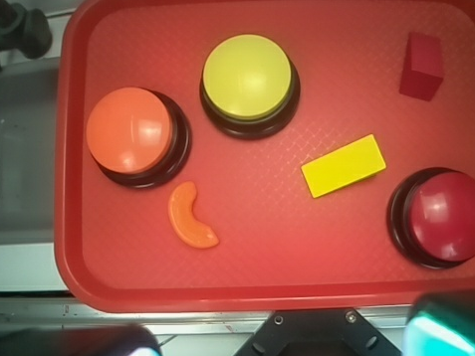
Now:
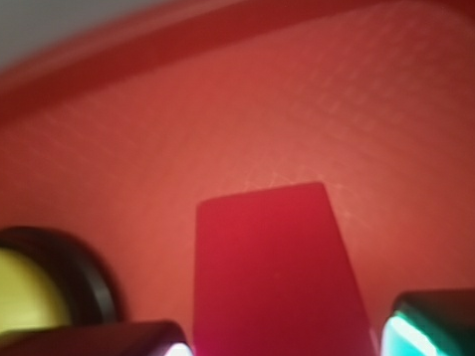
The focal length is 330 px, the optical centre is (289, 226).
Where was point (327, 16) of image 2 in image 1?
[411, 0]
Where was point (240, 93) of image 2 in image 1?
[368, 23]
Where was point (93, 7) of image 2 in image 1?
out of view
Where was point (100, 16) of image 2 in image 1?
out of view
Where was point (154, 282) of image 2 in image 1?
[316, 93]
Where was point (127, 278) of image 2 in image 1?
[304, 88]
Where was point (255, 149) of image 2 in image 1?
[371, 47]
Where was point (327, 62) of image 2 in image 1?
[408, 19]
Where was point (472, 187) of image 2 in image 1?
[459, 84]
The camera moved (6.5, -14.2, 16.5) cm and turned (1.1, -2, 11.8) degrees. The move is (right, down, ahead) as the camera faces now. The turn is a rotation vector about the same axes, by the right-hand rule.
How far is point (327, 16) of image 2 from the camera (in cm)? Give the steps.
In image 1: (411, 0)
Lens distortion: too large to triangulate
Depth ≈ 13.3 cm
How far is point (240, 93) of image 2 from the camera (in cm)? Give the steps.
In image 1: (368, 23)
Lens distortion: too large to triangulate
Depth ≈ 13.6 cm
